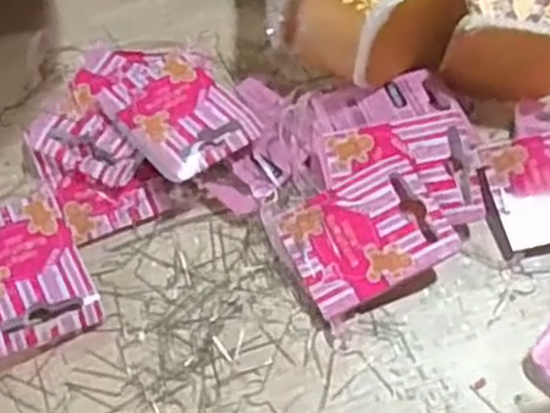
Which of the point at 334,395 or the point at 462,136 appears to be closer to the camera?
the point at 334,395

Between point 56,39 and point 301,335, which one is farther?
point 56,39

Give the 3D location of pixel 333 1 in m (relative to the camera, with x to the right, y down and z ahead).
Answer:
(0.023, -0.082, 0.338)

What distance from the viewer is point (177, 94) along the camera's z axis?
1.138 ft

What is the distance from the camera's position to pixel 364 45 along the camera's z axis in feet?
1.116

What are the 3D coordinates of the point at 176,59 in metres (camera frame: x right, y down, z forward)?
(-0.043, -0.064, 0.361)

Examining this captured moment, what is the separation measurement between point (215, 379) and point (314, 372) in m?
0.037

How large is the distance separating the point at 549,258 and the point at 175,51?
177 mm

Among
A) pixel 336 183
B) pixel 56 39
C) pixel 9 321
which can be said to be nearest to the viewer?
pixel 9 321

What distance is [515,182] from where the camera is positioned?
0.348 m

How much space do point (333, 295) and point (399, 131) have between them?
72 mm

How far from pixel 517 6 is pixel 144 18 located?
0.539 ft

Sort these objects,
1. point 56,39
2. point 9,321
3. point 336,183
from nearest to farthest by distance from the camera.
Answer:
1. point 9,321
2. point 336,183
3. point 56,39

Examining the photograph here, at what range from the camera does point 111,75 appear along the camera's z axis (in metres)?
0.354

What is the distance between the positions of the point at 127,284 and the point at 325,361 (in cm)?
8.0

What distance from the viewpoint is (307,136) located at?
1.157 ft

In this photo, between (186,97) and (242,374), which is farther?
(186,97)

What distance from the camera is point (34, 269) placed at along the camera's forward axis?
314 millimetres

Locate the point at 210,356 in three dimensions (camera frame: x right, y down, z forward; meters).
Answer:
(-0.024, 0.055, 0.312)

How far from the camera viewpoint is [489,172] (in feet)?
1.142

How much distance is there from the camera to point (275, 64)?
379 mm

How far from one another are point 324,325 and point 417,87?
0.377 feet

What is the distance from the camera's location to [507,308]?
0.331 m
